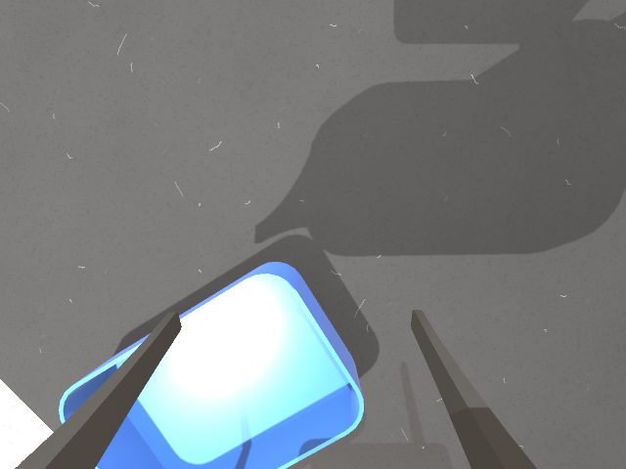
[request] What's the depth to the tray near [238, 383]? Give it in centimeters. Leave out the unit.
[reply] 15.6
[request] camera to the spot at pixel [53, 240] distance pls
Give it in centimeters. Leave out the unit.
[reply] 15.4
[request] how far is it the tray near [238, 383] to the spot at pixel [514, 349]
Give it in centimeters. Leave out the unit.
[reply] 16.0
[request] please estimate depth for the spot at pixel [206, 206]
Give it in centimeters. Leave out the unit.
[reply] 15.0
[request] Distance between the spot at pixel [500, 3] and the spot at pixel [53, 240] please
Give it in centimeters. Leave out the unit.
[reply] 27.4
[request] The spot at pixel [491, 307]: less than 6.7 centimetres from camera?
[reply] No
